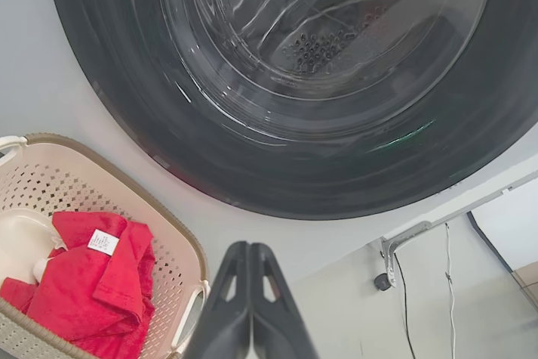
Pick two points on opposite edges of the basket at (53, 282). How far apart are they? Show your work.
Actual span ≈ 23.2 cm
Edge pixels: (8, 351), (125, 175)
Span in the image = sqrt((125 - 8)^2 + (351 - 175)^2) = 211 px
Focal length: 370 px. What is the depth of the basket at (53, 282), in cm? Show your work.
Distance = focal length * actual span / span in the image = 370 * 23.2 / 211 = 40.7 cm
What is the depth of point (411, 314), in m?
1.334
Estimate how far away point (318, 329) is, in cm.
87.4
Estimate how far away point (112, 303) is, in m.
0.414
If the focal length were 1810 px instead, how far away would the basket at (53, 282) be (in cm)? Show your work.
Distance = focal length * actual span / span in the image = 1810 * 23.2 / 211 = 199.0 cm
